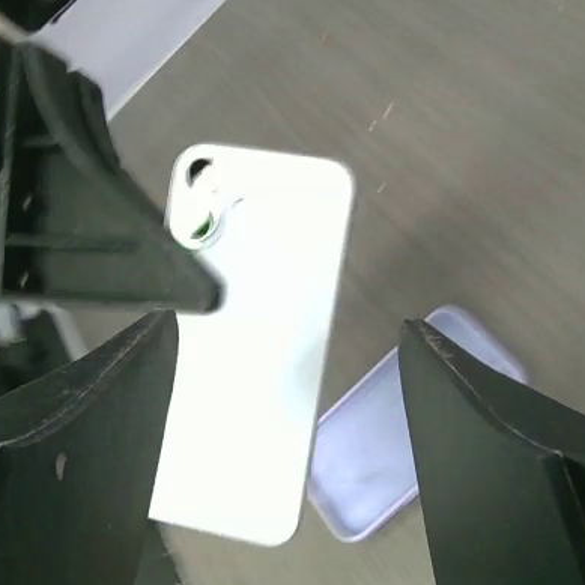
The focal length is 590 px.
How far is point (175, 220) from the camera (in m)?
0.226
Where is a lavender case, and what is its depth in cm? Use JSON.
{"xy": [361, 483], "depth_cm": 37.1}
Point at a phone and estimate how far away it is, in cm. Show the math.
Location: (265, 215)
Edges: (205, 531), (268, 151)
Apparent size = √((268 - 205)² + (531 - 151)²) = 385 px
Actual size ≈ 14.5 cm
Distance = focal length · actual size / apparent size = 590 · 14.5 / 385 = 22.2 cm
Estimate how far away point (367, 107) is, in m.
0.469
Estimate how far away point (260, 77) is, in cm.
53.1
